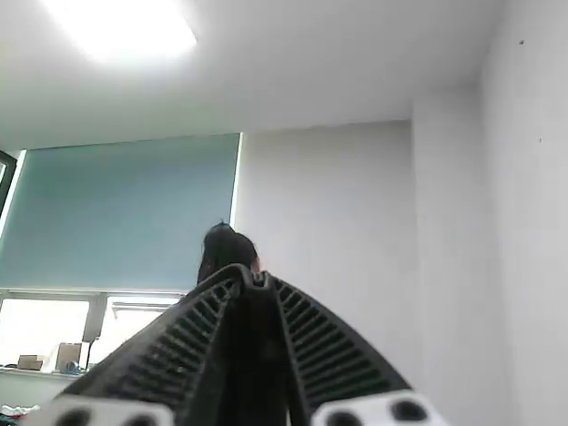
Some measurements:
Give me the depth of the spot at (58, 359). (in centimeters) Tell me briefly.
Answer: From the lens, the spot at (58, 359) is about 232 cm away.
how far away is the spot at (405, 62) from the camera in this shot
(in centimeters) Tell me briefly.
Answer: The estimated depth of the spot at (405, 62) from the camera is 186 cm.
Depth estimate for the spot at (391, 261), please. (in centimeters) Tell me briefly.
Answer: The spot at (391, 261) appears at a camera distance of 198 cm.
